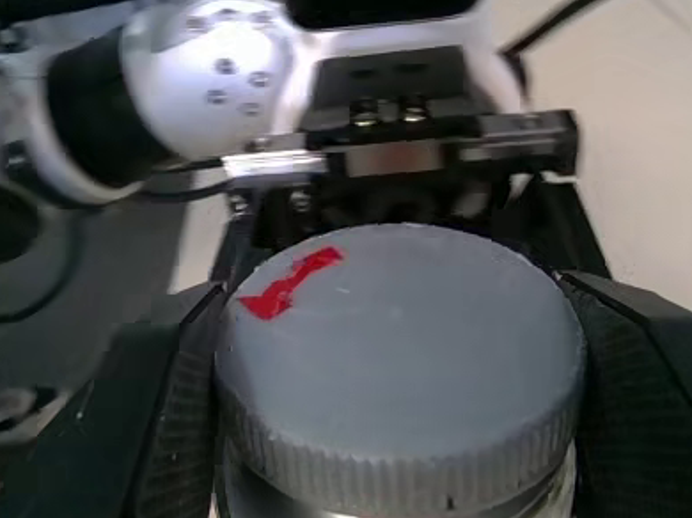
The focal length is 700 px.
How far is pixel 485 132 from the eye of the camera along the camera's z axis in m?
0.143

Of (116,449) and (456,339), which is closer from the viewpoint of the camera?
(116,449)

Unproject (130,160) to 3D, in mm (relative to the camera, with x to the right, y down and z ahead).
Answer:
(-89, -41, 288)

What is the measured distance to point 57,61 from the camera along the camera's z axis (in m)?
0.283

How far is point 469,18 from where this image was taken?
0.508ft

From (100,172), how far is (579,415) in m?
0.249

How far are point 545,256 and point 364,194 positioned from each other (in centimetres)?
3.9

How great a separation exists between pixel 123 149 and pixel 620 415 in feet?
0.803

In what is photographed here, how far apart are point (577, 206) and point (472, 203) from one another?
0.072ft

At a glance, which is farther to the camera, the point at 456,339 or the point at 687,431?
the point at 456,339

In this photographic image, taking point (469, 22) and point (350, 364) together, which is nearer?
point (350, 364)

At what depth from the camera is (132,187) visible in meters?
0.306

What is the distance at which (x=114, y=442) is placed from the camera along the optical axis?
0.064 metres

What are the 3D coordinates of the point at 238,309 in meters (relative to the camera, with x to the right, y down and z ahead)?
(-0.014, 0.007, 0.093)

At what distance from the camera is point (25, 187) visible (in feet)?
0.954

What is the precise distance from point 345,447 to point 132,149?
23.5cm

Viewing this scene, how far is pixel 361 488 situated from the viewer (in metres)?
0.075

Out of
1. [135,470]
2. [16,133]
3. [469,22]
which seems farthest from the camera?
[16,133]

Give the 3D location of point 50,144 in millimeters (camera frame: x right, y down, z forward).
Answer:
(-119, -46, 280)

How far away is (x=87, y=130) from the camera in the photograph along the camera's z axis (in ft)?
0.913

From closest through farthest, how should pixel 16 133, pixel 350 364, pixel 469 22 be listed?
pixel 350 364 < pixel 469 22 < pixel 16 133

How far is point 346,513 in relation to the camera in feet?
0.253
